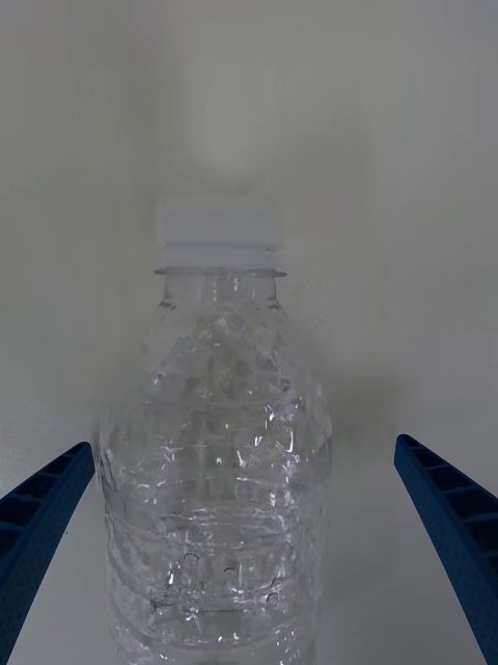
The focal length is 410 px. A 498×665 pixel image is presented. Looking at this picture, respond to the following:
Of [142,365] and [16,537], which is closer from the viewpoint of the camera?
[16,537]

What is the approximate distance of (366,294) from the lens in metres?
0.137

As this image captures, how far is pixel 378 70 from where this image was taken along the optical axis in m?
0.128

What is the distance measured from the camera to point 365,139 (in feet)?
0.428

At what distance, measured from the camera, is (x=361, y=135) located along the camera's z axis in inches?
5.13

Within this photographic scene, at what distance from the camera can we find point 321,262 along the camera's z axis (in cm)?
13.4

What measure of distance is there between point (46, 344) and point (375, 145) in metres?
0.124

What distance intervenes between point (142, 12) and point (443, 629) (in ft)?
0.790

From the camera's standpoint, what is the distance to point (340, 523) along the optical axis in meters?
0.149

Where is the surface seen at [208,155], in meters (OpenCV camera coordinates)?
(-0.012, -0.056, 0.128)

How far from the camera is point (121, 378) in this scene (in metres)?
0.134

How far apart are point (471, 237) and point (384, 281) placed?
3.3 cm

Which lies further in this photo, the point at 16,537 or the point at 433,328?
the point at 433,328

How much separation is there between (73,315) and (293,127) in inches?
3.64

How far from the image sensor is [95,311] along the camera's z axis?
132 millimetres

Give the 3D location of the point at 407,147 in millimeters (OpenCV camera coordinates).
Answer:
(52, -61, 131)

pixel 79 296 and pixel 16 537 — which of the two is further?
pixel 79 296

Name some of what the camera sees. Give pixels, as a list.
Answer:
- small clear ribbed PET bottle (217, 457)
